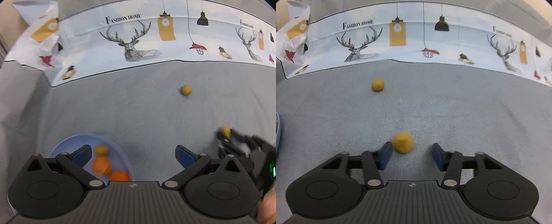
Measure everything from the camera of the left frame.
* **pixel (173, 112) z-depth (cm):** 29
* **nearer the camera, pixel (51, 133) or pixel (62, 57):** pixel (51, 133)
* **nearer item, pixel (188, 51) vs the pale-blue plate at (69, 143):** pale-blue plate at (69, 143)
